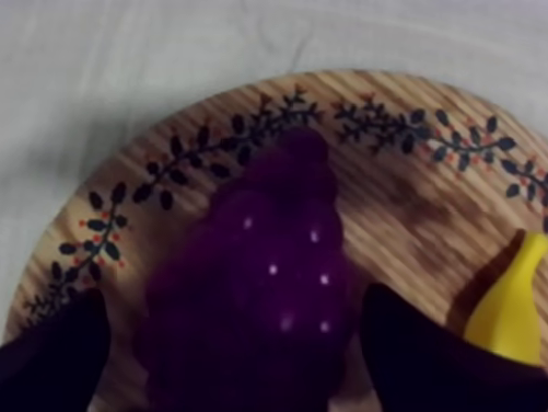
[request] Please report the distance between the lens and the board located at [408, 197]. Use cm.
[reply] 15.7 cm.
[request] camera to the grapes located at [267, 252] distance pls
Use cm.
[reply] 11.2 cm.
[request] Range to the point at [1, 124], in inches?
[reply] 6.5 in.
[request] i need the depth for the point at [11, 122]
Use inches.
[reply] 6.5 in.
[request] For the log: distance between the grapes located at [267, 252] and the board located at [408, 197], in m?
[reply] 0.072 m.
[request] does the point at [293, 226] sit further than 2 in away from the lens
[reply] Yes.
